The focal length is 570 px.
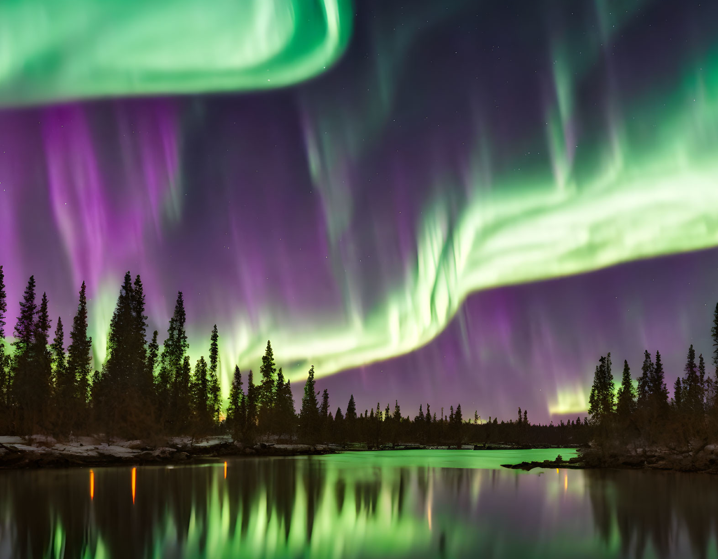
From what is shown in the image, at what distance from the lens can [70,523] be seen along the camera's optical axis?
22757mm

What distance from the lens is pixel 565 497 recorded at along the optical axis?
40.9 m

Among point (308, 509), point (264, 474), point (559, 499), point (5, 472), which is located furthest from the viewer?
point (264, 474)

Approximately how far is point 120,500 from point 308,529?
1293 cm

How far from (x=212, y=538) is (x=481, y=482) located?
39.4 metres

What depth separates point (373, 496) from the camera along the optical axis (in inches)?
1526

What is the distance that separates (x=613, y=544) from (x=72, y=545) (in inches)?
767

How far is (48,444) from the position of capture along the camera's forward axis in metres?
64.2

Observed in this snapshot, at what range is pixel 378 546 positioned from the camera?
20274 millimetres

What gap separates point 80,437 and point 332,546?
70.1 m

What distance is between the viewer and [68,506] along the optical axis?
2785cm

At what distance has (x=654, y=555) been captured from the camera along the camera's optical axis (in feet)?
65.5

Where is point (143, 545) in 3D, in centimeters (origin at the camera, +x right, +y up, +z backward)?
(-713, -883, -1888)

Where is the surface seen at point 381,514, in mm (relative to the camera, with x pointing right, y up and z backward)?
(1191, -12206, -29553)

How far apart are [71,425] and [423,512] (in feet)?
217

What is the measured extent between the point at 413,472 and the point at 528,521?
4168 centimetres

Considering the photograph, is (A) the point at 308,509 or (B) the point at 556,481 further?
(B) the point at 556,481

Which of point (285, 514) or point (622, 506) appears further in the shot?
point (622, 506)

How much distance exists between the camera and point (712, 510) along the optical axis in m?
32.3

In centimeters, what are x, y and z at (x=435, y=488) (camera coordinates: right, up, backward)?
(635, -1730, -4698)

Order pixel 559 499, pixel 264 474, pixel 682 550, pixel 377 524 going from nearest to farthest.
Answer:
pixel 682 550
pixel 377 524
pixel 559 499
pixel 264 474

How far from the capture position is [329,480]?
52.1m

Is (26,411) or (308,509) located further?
(26,411)
